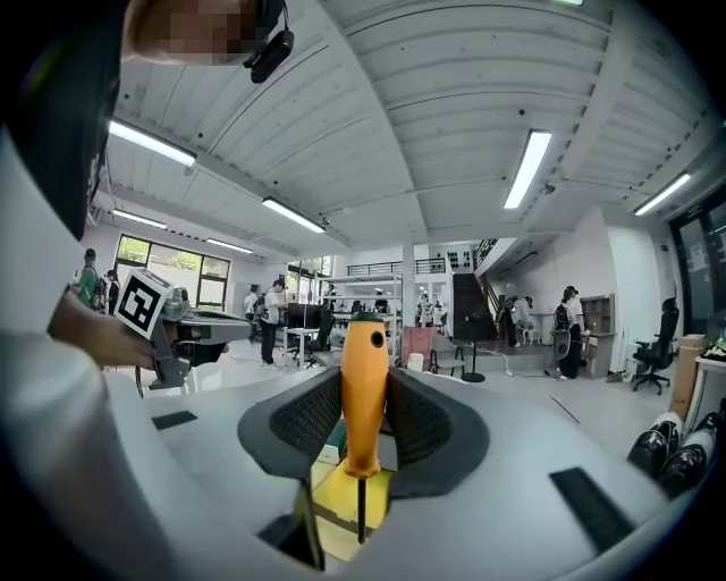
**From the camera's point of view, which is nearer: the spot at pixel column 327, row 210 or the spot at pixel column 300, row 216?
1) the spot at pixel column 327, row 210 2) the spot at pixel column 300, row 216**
2) the spot at pixel column 300, row 216

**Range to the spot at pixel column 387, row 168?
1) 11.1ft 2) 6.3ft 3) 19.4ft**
2) 6.3ft

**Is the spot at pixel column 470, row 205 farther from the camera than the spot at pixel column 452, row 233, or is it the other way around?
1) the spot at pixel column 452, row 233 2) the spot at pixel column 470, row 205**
1) the spot at pixel column 452, row 233

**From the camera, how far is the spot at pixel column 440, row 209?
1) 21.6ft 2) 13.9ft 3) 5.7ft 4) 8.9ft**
4) 8.9ft

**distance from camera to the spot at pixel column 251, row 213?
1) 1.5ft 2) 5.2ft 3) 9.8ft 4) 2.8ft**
3) 9.8ft

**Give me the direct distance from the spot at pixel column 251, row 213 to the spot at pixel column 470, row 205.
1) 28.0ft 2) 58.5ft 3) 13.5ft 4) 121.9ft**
3) 13.5ft

